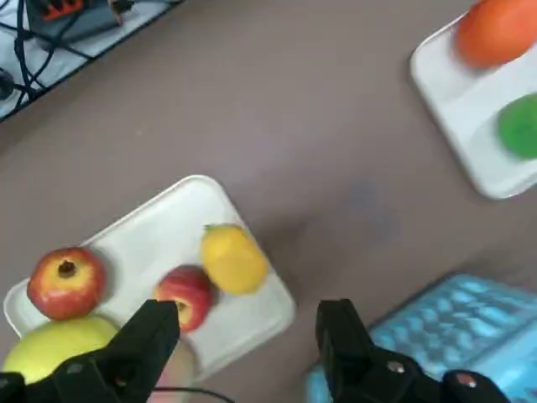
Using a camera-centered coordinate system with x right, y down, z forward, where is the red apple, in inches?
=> (-3.6, 3.8, 13.7)
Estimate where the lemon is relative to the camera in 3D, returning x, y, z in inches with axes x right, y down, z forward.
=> (-1.5, 2.3, 13.6)
